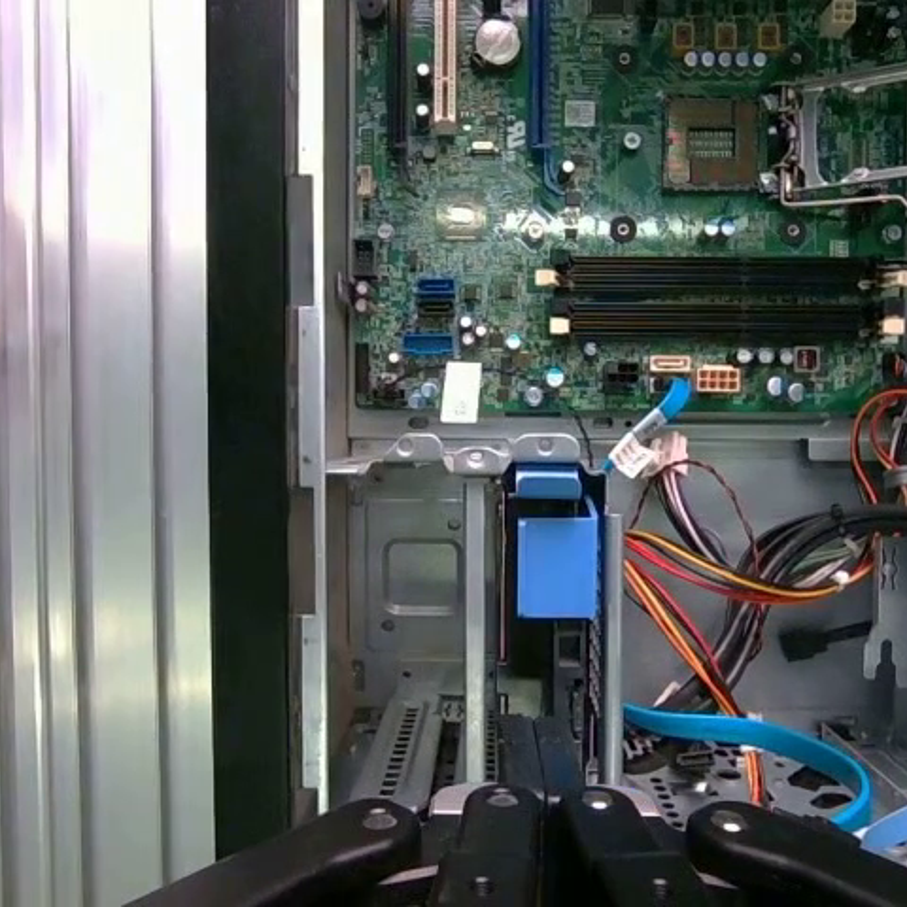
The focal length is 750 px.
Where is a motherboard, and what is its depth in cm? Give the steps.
Location: (579, 225)
Endpoints: (354, 210), (904, 210)
Apparent span = 904 - 354 = 550 px
Actual span: about 24.2 cm
Distance = focal length * actual span / apparent span = 750 * 24.2 / 550 = 33.0 cm
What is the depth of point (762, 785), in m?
0.293
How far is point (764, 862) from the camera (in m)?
0.101
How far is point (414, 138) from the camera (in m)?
0.327
